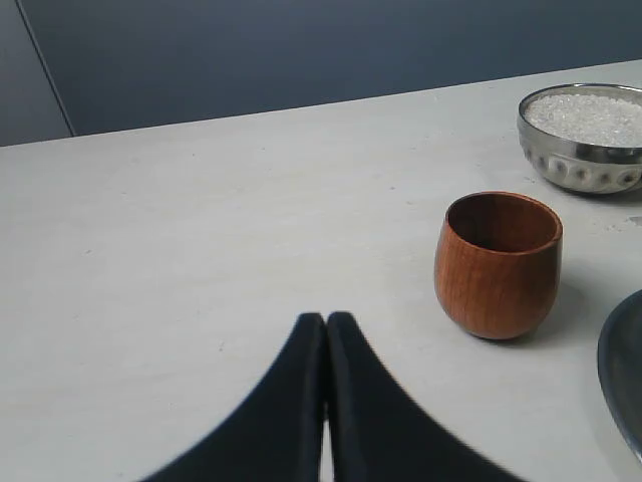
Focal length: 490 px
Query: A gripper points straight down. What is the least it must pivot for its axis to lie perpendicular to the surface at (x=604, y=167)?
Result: 81 deg
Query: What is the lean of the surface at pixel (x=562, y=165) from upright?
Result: 16 deg
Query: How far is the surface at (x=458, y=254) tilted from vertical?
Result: 5 deg
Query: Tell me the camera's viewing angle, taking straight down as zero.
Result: 53 deg
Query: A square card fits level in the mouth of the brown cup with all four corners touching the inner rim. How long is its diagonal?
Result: 6.4 centimetres
